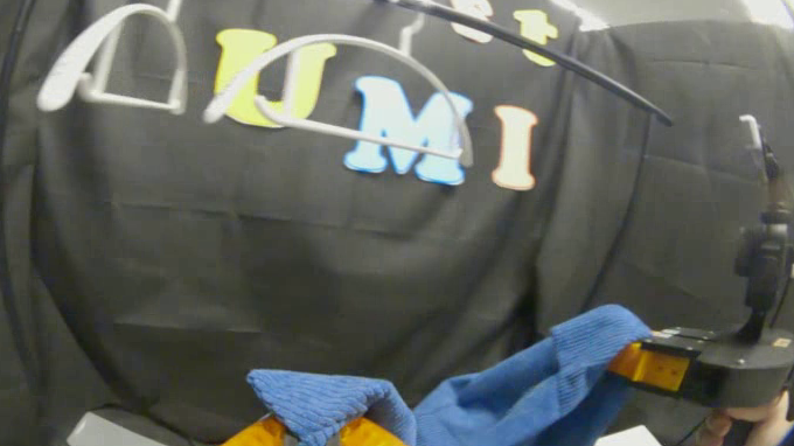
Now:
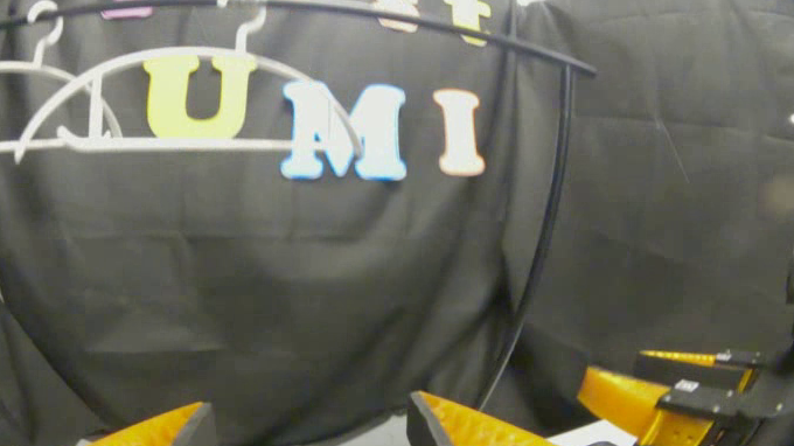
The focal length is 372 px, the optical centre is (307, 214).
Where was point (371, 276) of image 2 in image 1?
[415, 274]
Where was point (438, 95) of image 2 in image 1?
[499, 108]
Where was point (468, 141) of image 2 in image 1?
[522, 157]
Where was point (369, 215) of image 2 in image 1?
[423, 216]
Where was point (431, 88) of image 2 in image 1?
[494, 101]
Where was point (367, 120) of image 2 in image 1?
[433, 124]
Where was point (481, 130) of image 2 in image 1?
[535, 148]
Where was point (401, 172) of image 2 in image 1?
[458, 178]
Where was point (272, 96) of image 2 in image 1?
[345, 87]
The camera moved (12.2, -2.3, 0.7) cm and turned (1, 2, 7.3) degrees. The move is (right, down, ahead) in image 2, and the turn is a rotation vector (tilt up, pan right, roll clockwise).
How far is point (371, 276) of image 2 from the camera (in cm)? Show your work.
Match in image 1: (415, 274)
Lens distortion: too large to triangulate
Depth by eye ≈ 107.2 cm
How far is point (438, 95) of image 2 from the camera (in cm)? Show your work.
Match in image 1: (499, 108)
Lens distortion: too large to triangulate
Depth by eye ≈ 103.5 cm
